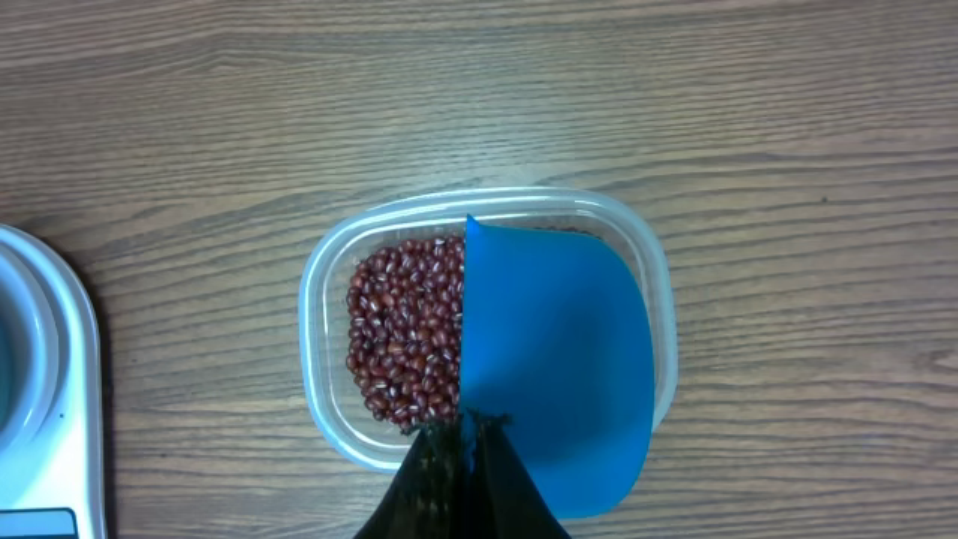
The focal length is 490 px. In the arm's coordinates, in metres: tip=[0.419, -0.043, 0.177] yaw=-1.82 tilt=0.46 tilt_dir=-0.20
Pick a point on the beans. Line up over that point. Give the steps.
Beans: at (404, 337)
Going straight down, the gripper lands at: (484, 337)
Gap right in the picture ≈ -0.036 m
Gap up in the picture ≈ 0.006 m
Picture right, in the arm's axes = (cos(yaw), sin(yaw)) = (cos(-1.82), sin(-1.82)) = (-0.247, -0.969)
Picture up, in the arm's axes = (-sin(yaw), cos(yaw)) = (0.969, -0.247)
Move = gap right * picture right + gap up * picture up = -0.036 * (-0.247, -0.969) + 0.006 * (0.969, -0.247) = (0.015, 0.033) m
Goal = tip + move = (0.419, -0.043) + (0.015, 0.033) = (0.434, -0.010) m
Length of the move = sqrt(0.015^2 + 0.033^2) = 0.036 m
Lined up before the move (within 0.02 m)? 0.036 >= 0.02, so no
